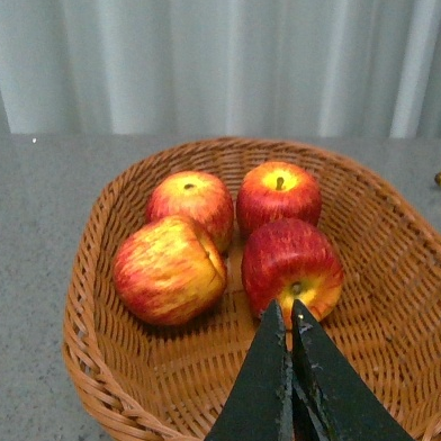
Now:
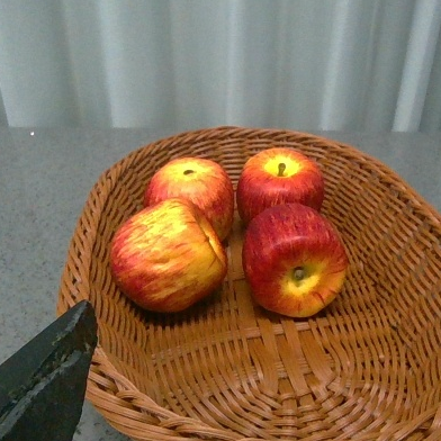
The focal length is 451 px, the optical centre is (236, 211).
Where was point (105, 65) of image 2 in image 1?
[105, 72]
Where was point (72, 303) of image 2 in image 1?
[78, 320]
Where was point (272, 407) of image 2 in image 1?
hidden
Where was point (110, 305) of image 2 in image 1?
[114, 320]
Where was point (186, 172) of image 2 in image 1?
[186, 187]
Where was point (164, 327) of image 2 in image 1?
[166, 340]
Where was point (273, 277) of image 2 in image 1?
[272, 292]
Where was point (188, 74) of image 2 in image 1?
[188, 81]
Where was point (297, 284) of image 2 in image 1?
[295, 298]
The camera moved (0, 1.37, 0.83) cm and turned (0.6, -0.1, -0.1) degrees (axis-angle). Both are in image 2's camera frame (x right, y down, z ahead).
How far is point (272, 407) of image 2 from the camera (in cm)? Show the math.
In image 1: hidden, so can't triangulate
Estimated depth ≈ 23.5 cm
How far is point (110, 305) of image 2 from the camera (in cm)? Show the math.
In image 1: (114, 320)
Lens distortion: small
With the camera's turn undone = (114, 320) rotated by (-0.6, 0.1, 0.1) degrees = (114, 325)
Parallax in y = 325 - 305 = 20 px
Pixels from centre = 325 - 211 = 114 px
Depth = (focal length * move down - pixels from centre * move ahead) / parallax = (451 * 1.37 - 114 * 0.83) / 20 = (617.87 - 94.62) / 20 = 523.25 / 20 = 26.2 cm
